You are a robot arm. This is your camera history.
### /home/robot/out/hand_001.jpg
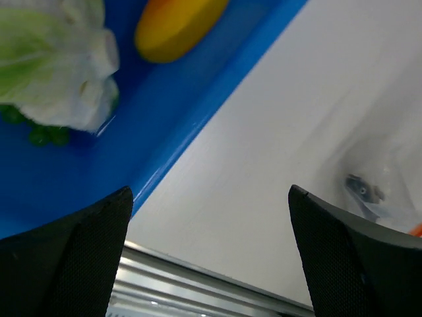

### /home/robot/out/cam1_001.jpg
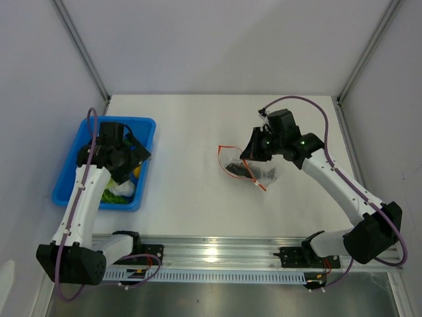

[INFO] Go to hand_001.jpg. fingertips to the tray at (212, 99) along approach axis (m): 0.057
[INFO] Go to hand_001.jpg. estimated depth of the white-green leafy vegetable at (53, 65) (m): 0.170
